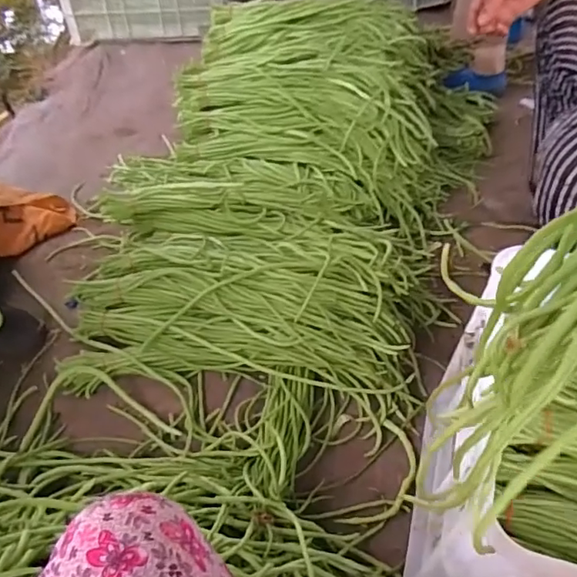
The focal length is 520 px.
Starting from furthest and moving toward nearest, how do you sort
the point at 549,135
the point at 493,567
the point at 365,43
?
the point at 365,43, the point at 549,135, the point at 493,567

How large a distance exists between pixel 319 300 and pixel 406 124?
582mm

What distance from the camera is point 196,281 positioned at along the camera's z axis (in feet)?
3.07

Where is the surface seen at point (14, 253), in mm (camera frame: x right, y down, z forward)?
(-614, -72, 1147)

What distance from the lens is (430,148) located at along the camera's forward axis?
130.8cm

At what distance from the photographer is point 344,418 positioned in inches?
34.39

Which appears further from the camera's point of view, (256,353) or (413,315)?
(413,315)

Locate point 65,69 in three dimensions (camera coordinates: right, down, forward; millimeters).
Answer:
(-778, -736, 1899)

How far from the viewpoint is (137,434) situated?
2.768 ft

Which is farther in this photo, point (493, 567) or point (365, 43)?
point (365, 43)

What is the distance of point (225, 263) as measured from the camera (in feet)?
2.92

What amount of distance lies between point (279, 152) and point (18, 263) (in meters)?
0.64

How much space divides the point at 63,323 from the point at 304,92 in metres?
0.75

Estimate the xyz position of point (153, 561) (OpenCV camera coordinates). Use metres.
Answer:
(-0.093, 0.188, 0.323)

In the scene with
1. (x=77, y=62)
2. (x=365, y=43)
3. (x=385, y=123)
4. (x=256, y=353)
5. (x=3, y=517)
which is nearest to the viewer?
(x=3, y=517)

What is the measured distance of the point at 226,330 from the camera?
89.1 centimetres

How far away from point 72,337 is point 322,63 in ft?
2.72

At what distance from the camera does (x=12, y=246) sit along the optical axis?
1150 millimetres

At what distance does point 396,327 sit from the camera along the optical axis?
2.972 feet

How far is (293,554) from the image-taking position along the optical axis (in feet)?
2.04

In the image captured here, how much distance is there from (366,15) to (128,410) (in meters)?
1.13

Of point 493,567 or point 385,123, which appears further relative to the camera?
point 385,123

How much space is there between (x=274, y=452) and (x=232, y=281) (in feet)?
1.01
